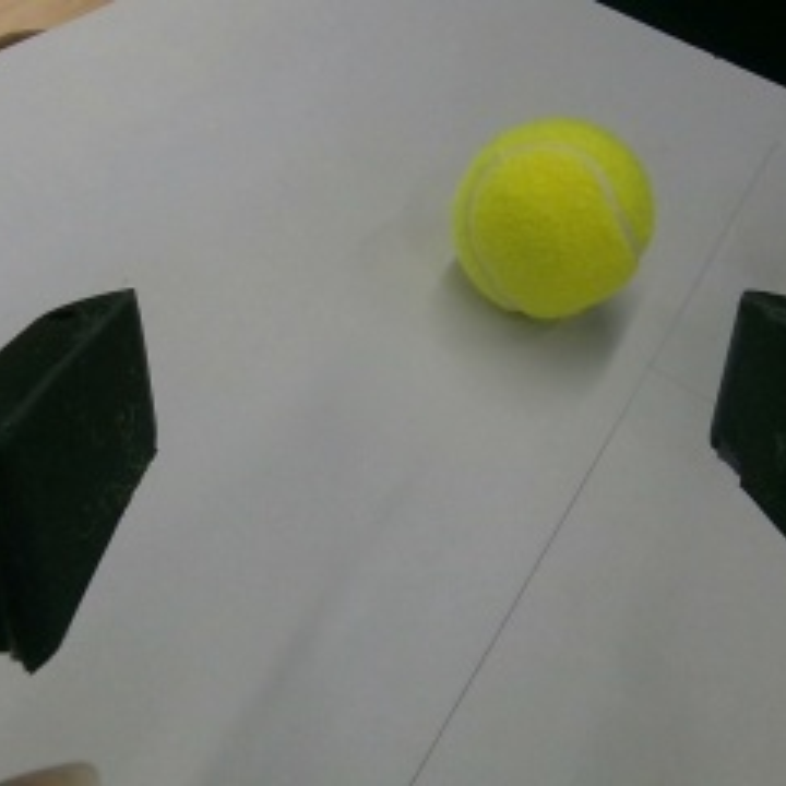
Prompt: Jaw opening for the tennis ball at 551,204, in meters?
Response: 0.064m

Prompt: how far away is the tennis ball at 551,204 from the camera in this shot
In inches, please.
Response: 8.5in

